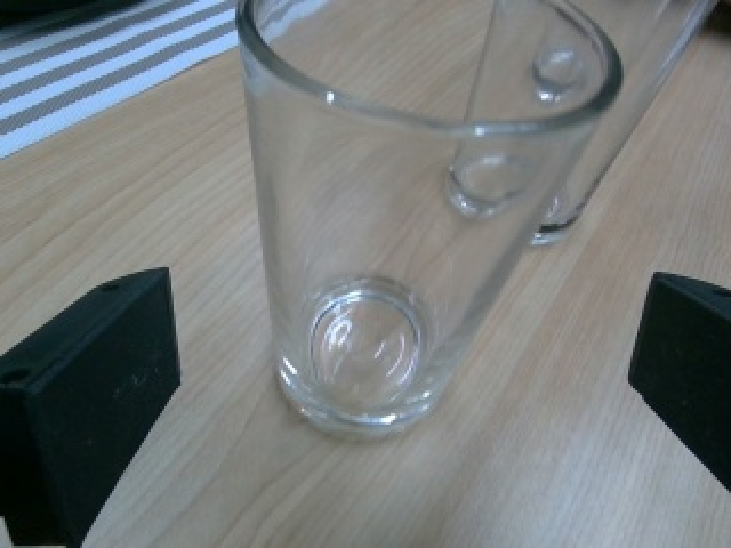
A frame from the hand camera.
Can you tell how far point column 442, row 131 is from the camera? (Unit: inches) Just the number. 2.6
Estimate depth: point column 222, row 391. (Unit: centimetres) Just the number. 15.4
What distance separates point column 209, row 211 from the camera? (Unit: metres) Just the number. 0.203
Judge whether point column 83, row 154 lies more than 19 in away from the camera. no
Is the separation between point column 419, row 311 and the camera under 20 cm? yes
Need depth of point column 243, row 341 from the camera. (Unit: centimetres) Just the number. 16.6
